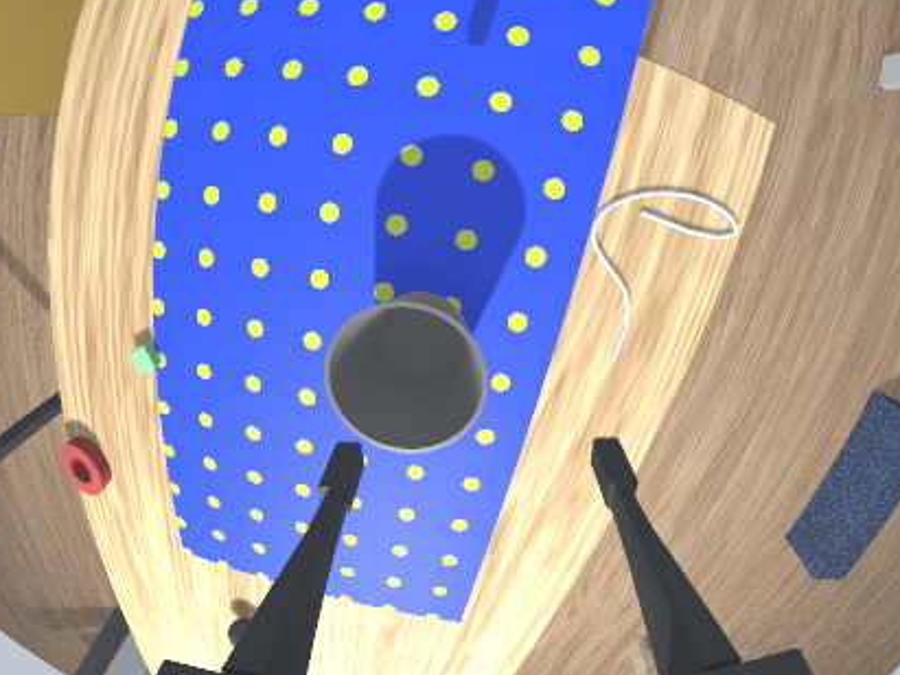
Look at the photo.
**How should I move — left/right, up/down — so the gripper aims at the roll of tape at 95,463?**
384 mm left / 129 mm down

**How should I move — left/right, up/down — so the gripper aims at the spot at 338,23?**
87 mm left / 207 mm up

**How should I move — left/right, up/down — so the gripper aims at the spot at 627,285?**
103 mm right / 27 mm up

**How should I move — left/right, up/down — so the gripper aims at the spot at 474,608?**
4 mm left / 299 mm down

**Can you tell me the distance from the gripper's fingers to the block?**
309 mm

